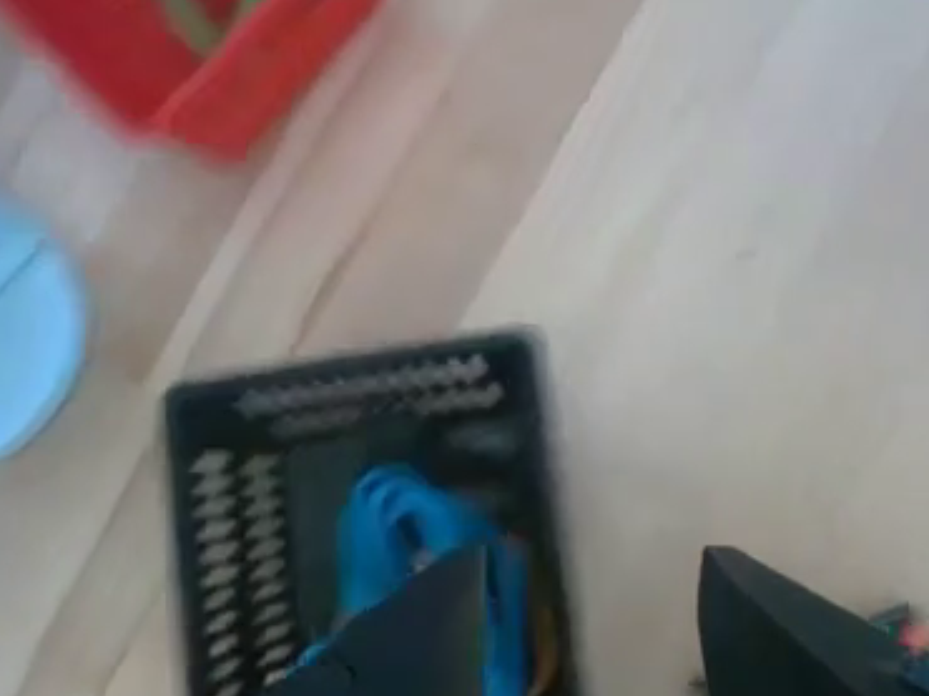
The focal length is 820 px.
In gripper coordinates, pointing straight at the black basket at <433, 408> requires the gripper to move down.
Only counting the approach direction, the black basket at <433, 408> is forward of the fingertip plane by 6.1 inches.
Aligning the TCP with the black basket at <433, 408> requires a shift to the left.
